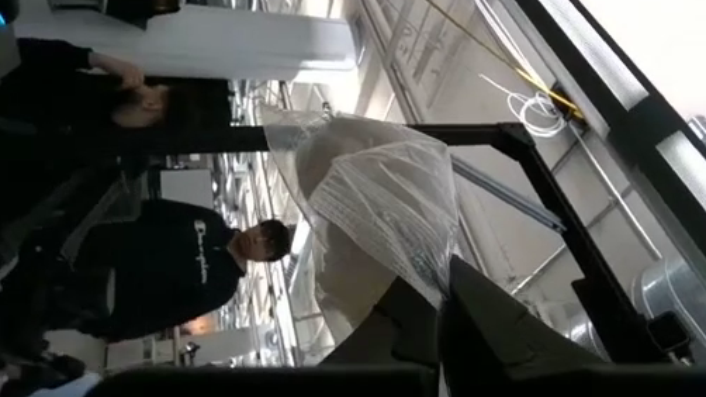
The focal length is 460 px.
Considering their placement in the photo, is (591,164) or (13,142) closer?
(13,142)

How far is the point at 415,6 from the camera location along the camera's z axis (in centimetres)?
335.9

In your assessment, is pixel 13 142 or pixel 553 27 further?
pixel 553 27

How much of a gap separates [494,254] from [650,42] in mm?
1522

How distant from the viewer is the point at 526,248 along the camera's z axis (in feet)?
8.49

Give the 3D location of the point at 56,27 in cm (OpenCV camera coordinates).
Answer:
(-217.9, -126.6, 353.3)

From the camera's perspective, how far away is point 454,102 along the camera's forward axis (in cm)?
303.0

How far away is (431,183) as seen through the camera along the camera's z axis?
11.0cm

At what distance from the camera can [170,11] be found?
153.47 inches

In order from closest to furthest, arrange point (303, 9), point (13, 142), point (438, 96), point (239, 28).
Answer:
point (13, 142), point (438, 96), point (239, 28), point (303, 9)

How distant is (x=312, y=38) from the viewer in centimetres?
411.5

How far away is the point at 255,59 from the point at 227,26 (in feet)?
1.15

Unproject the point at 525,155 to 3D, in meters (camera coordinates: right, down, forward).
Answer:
(0.334, -0.083, 0.852)

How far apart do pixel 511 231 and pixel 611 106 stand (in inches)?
60.78

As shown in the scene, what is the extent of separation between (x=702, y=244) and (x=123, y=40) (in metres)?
4.02

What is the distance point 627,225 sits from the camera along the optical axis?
2.05 meters

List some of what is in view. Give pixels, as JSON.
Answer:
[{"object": "packet", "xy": [384, 209]}]

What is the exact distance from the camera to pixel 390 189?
4.29 inches
